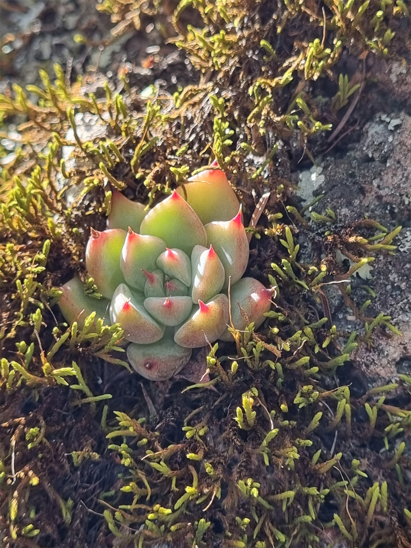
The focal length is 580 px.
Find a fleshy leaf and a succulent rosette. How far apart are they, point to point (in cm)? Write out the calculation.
Fleshy leaf: pixel (230, 246), depth ~ 15.7 cm
Succulent rosette: pixel (171, 274), depth ~ 16.0 cm
Offset in the image plane ~ 1.8 cm
Depth offset = 16.0 - 15.7 = 0.3 cm
Total distance = sqrt(offset in the image plane**2 + depth offset**2) = sqrt(1.8**2 + 0.3**2) = 1.8 cm
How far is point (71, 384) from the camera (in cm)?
15.7
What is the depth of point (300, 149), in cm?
17.0
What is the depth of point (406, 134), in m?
0.162
